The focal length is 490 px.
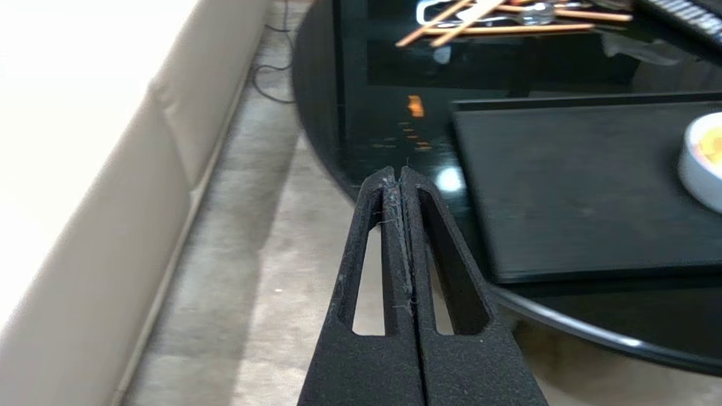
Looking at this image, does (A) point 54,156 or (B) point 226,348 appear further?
(B) point 226,348

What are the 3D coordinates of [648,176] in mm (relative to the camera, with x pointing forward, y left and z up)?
(518, -306, 28)

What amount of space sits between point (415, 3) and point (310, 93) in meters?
0.284

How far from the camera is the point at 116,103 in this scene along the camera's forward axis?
0.687 m

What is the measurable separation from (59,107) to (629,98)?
2.468 feet

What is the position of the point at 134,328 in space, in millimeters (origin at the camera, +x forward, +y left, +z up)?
(725, 343, -190)

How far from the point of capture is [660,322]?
40.9 cm

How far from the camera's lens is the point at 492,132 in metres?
0.571

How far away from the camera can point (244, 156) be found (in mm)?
1229

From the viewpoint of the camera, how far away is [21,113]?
0.665 m

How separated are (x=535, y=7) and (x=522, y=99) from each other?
25.5 cm

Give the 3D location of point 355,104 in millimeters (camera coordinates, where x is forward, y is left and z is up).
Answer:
(625, 8, 126)

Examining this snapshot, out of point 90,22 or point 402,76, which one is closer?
point 402,76

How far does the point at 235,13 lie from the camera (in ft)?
3.555

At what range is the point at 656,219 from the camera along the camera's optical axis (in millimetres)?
478

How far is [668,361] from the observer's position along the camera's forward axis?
39.2 cm

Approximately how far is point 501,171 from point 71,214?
19.32 inches

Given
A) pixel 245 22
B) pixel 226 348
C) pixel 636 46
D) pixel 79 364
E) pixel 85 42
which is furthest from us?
pixel 245 22

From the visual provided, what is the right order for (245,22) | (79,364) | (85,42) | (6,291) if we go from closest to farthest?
(6,291) → (79,364) → (85,42) → (245,22)

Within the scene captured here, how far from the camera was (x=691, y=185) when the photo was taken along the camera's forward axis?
492 mm

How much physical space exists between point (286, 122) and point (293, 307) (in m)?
0.570

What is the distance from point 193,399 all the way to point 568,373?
64.8 cm

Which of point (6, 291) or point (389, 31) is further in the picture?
point (389, 31)
